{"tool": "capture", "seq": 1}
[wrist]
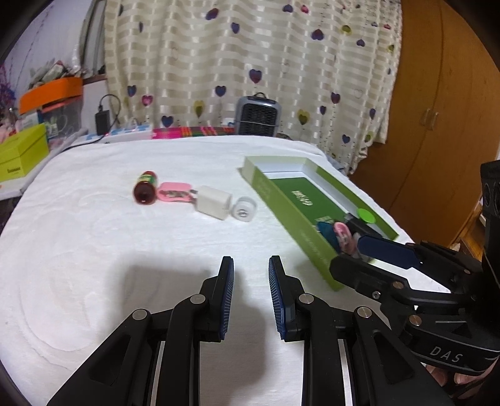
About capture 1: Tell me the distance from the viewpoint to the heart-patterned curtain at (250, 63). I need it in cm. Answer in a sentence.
That's 60 cm.

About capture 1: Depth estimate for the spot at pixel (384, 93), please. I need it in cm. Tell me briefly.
67 cm or so.

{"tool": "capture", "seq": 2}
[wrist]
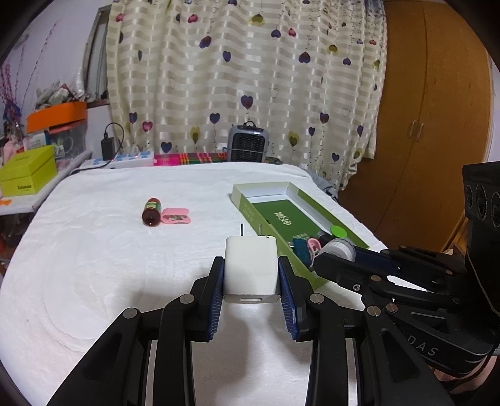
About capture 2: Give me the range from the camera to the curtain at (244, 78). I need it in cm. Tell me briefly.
Somewhere near 67 cm.

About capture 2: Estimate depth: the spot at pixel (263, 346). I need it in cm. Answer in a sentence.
The spot at pixel (263, 346) sits about 16 cm away.

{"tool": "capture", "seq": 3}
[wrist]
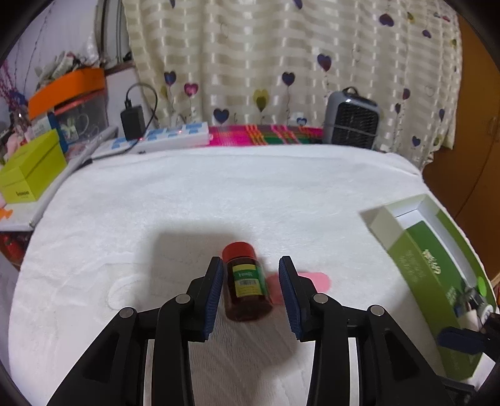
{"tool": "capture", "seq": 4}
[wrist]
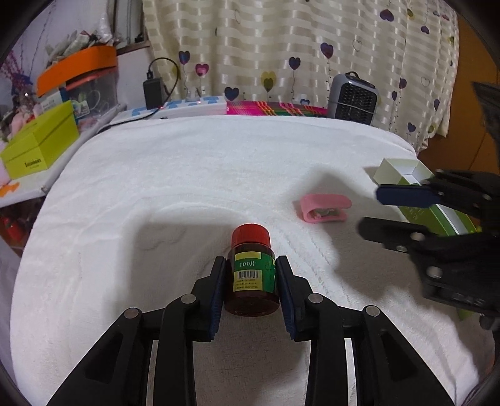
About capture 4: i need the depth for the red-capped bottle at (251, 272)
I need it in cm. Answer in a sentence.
That's 9 cm.

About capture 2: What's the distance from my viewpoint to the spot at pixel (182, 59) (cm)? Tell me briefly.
Close to 54 cm.

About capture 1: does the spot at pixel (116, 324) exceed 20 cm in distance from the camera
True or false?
False

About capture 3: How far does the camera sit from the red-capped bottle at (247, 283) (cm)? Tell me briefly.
Close to 11 cm.

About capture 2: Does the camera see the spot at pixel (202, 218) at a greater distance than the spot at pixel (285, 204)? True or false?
False

